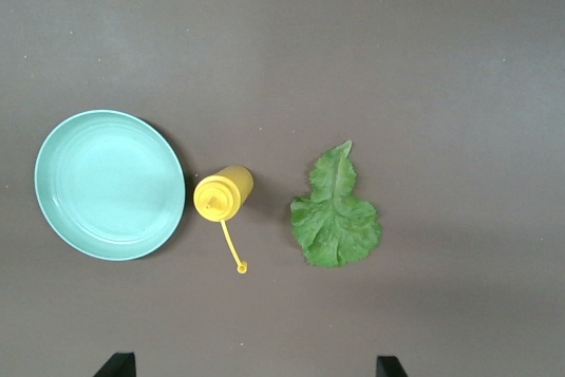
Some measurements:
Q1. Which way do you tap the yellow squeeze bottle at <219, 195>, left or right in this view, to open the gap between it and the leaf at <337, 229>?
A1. left

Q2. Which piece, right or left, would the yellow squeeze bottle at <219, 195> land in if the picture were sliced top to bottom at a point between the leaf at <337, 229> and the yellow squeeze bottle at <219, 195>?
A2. left

